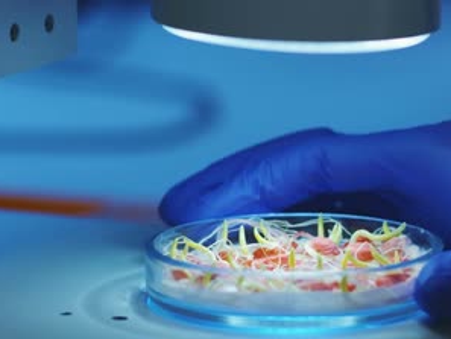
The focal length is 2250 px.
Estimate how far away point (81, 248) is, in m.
0.758
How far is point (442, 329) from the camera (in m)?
0.681
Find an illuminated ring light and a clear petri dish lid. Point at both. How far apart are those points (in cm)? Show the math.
Illuminated ring light: pixel (302, 44), depth ~ 62.7 cm
Clear petri dish lid: pixel (289, 271), depth ~ 68.8 cm
Gap in the image plane ~ 6.4 cm
Depth gap = 68.8 - 62.7 = 6.1 cm
Total distance = sqrt(gap in the image plane**2 + depth gap**2) = sqrt(6.4**2 + 6.1**2) = 8.8 cm
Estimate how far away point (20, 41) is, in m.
0.680
